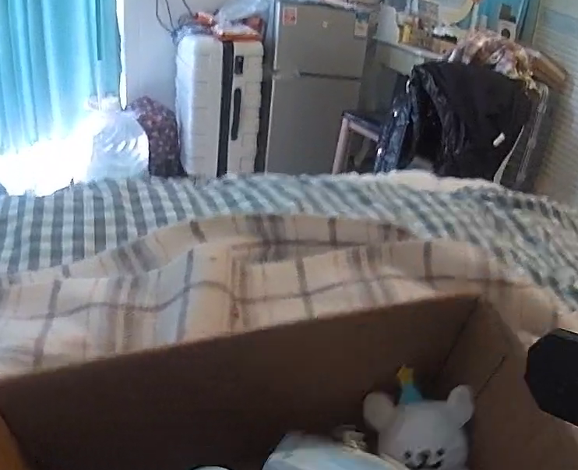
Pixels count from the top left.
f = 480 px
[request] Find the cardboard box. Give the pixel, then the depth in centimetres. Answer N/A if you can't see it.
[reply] (x=220, y=381), 17.8 cm
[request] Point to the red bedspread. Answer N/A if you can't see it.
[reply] N/A
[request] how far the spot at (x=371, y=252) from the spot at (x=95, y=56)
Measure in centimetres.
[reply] The distance is about 203.8 cm.
